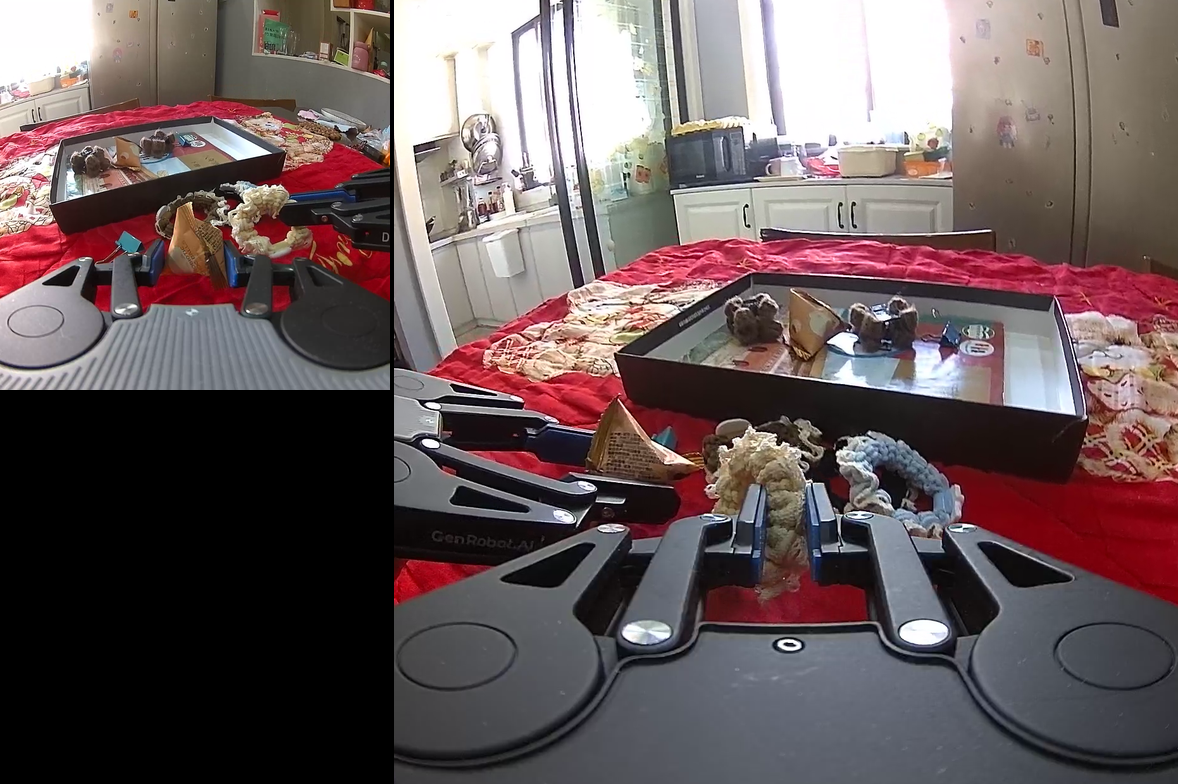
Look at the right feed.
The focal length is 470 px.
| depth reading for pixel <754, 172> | 2.00 m |
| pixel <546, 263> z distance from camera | 2.45 m |
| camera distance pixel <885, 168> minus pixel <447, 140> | -0.94 m |
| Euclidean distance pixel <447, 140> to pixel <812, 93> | 3.09 m |
